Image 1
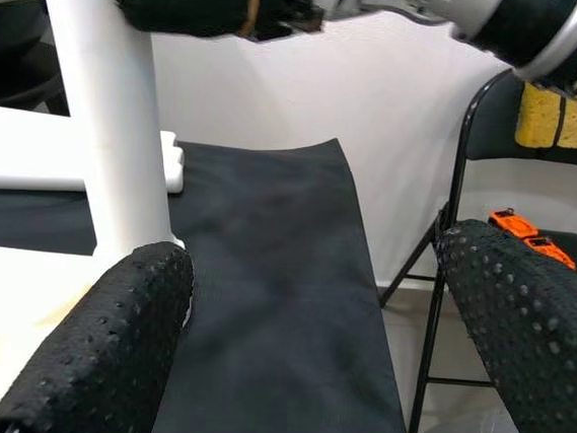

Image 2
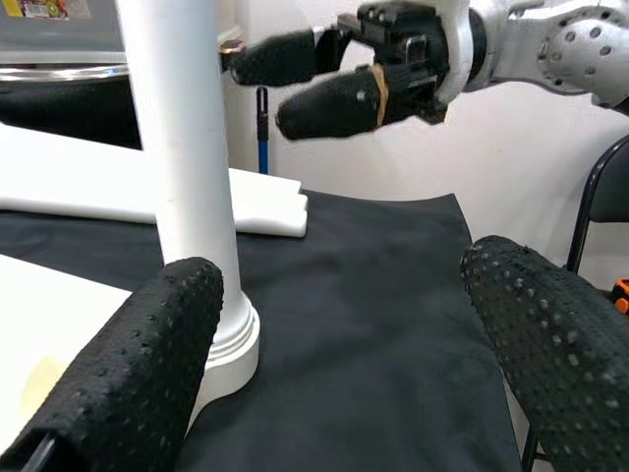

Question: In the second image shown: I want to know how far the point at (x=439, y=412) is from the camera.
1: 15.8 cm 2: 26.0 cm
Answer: 2

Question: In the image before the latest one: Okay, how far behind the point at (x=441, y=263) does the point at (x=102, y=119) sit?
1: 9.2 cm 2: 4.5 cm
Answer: 1

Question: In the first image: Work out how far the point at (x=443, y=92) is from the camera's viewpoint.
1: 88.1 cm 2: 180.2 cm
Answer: 1

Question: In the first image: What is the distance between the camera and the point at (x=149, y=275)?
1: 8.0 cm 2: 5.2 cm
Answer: 1

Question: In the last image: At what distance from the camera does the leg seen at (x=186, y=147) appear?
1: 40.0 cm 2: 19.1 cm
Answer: 2

